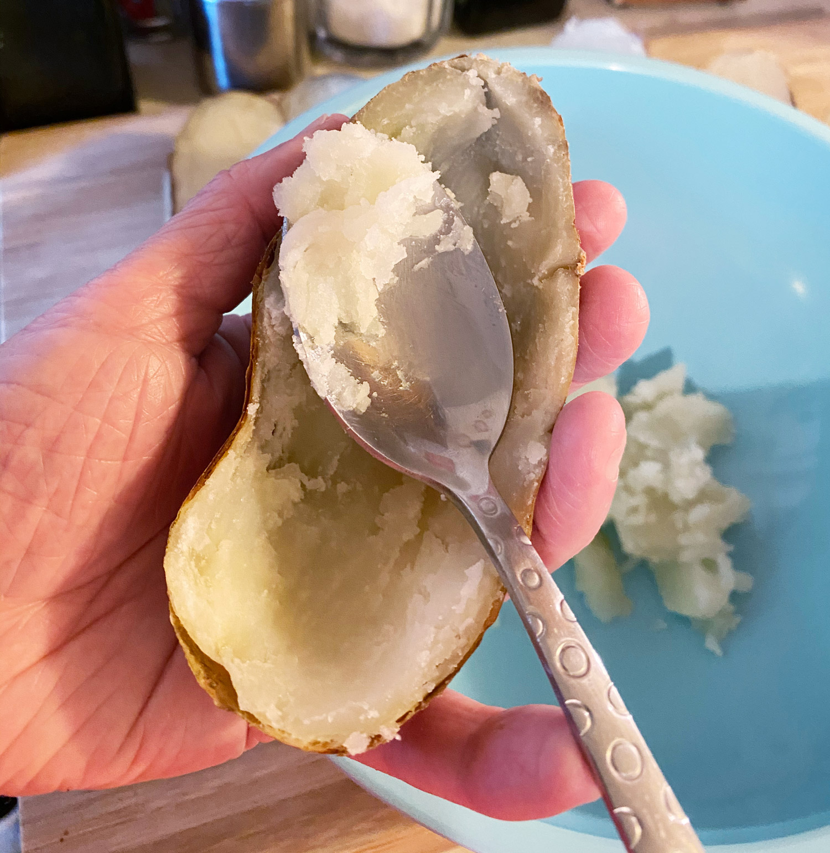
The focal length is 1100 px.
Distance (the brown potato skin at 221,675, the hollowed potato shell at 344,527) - 46 millimetres
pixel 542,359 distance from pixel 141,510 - 92 millimetres
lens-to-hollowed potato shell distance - 234 millimetres
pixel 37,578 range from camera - 228 millimetres
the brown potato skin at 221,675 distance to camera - 200 millimetres
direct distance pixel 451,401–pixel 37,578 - 93 millimetres
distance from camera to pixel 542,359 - 223 millimetres
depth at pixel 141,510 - 239 millimetres
